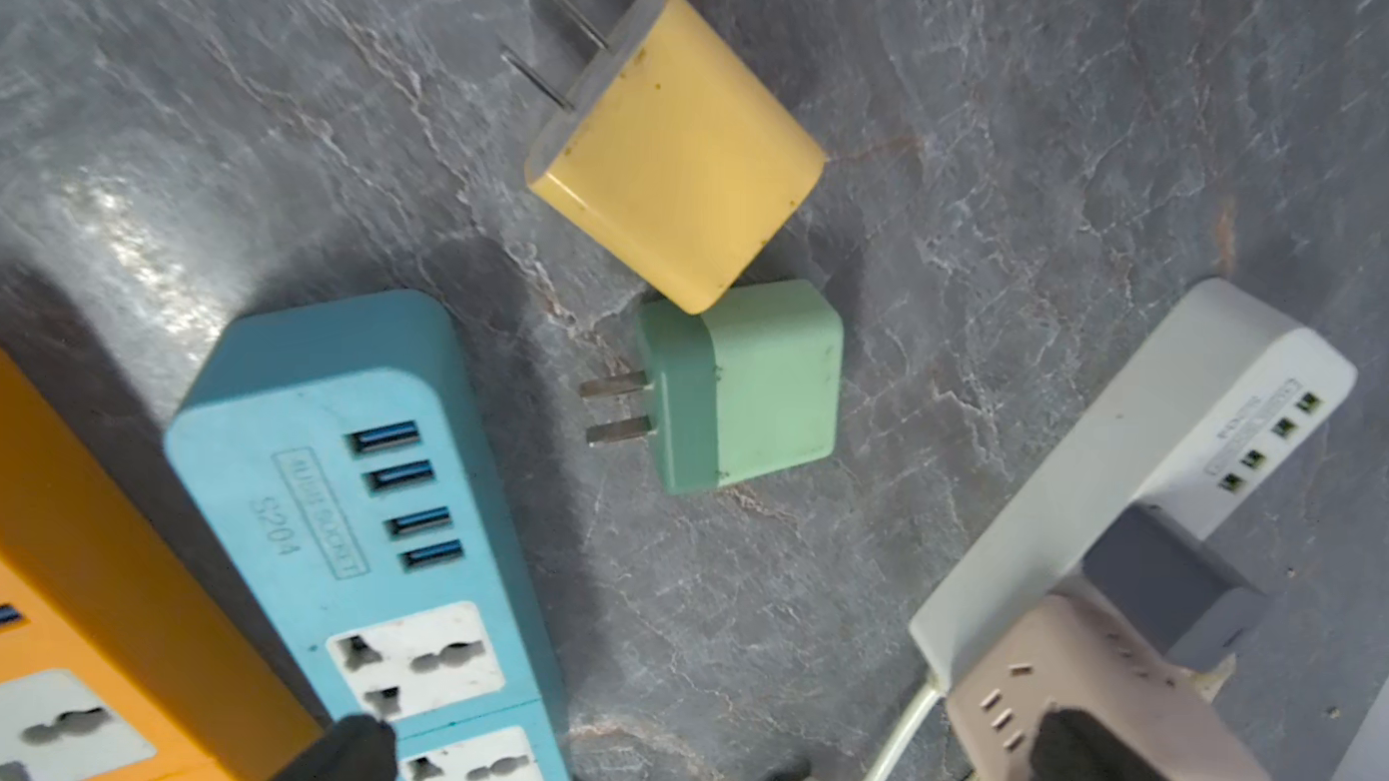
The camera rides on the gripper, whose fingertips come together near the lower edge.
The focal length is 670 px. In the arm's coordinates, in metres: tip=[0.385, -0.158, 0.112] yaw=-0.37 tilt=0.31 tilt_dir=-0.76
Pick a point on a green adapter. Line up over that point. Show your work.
Green adapter: pixel (735, 384)
Going straight down, the gripper lands at: (588, 365)
Offset right in the image: about 0.029 m
Offset up in the image: about 0.007 m (measured in the arm's xy plane; from this camera angle, the point appears below the landing spot)
Image right, in the arm's axes = (cos(yaw), sin(yaw)) = (cos(-0.37), sin(-0.37)) = (0.932, -0.362)
Image up, in the arm's axes = (-sin(yaw), cos(yaw)) = (0.362, 0.932)
Move = offset right * image right + offset up * image up = 0.029 * (0.932, -0.362) + 0.007 * (0.362, 0.932) = (0.030, -0.004) m
Goal = tip + move = (0.385, -0.158) + (0.030, -0.004) = (0.415, -0.162) m
Distance to move = sqrt(0.030^2 + (-0.004)^2) = 0.030 m
Lined up before moving (within 0.02 m)? 0.030 >= 0.02, so no
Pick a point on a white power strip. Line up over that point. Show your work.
White power strip: pixel (1234, 380)
Going straight down, the gripper lands at: (588, 365)
Offset right in the image: about 0.184 m
Offset up in the image: about -0.019 m
Image right, in the arm's axes = (cos(yaw), sin(yaw)) = (cos(-0.37), sin(-0.37)) = (0.932, -0.362)
Image up, in the arm's axes = (-sin(yaw), cos(yaw)) = (0.362, 0.932)
Move = offset right * image right + offset up * image up = 0.184 * (0.932, -0.362) + (-0.019) * (0.362, 0.932) = (0.165, -0.084) m
Goal = tip + move = (0.385, -0.158) + (0.165, -0.084) = (0.550, -0.242) m
Distance to move = sqrt(0.165^2 + (-0.084)^2) = 0.185 m
Lined up before moving (within 0.02 m)? 0.185 >= 0.02, so no
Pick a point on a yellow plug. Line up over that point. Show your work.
Yellow plug: pixel (668, 159)
Going straight down, the gripper lands at: (588, 365)
Offset right in the image: about 0.016 m
Offset up in the image: about 0.056 m
Image right, in the arm's axes = (cos(yaw), sin(yaw)) = (cos(-0.37), sin(-0.37)) = (0.932, -0.362)
Image up, in the arm's axes = (-sin(yaw), cos(yaw)) = (0.362, 0.932)
Move = offset right * image right + offset up * image up = 0.016 * (0.932, -0.362) + 0.056 * (0.362, 0.932) = (0.035, 0.046) m
Goal = tip + move = (0.385, -0.158) + (0.035, 0.046) = (0.420, -0.112) m
Distance to move = sqrt(0.035^2 + 0.046^2) = 0.058 m
Lined up before moving (within 0.02 m)? 0.058 >= 0.02, so no
